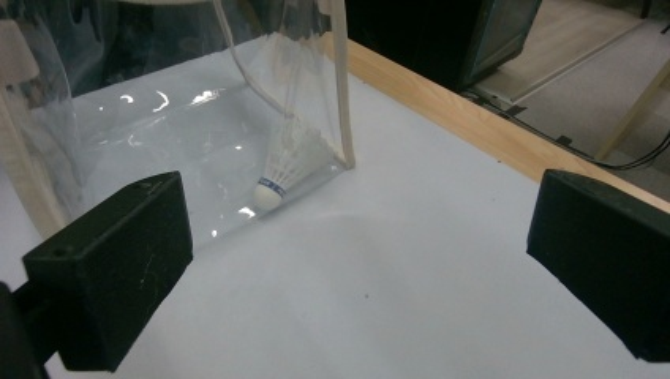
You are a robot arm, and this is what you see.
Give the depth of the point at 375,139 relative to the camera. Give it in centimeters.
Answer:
around 37.4 centimetres
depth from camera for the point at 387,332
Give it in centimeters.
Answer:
around 23.6 centimetres
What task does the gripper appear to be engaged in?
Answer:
The gripper appears to be placing a shuttlecock into a transparent bag or removing it from one.
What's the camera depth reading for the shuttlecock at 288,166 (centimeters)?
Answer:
around 34.1 centimetres
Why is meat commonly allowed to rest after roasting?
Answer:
Resting allows the meat to retain more of its juices when it is carved.
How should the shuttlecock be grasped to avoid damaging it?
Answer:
It should be held gently by its rounded base so that the skirt is not crushed.
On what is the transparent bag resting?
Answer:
On a white tabletop
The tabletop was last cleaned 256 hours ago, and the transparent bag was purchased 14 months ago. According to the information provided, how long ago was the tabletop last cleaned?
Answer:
256 hours ago
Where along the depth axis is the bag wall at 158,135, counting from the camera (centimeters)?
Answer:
around 37.9 centimetres
